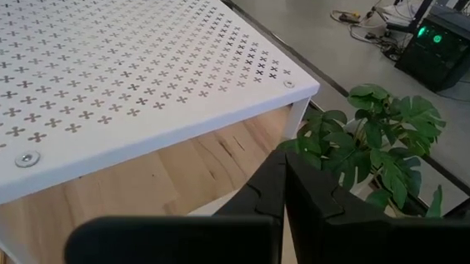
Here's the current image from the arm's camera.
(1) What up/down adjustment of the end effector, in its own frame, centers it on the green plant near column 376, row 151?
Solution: 0.069 metres down
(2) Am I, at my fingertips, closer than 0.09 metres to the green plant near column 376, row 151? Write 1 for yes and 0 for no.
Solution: 0
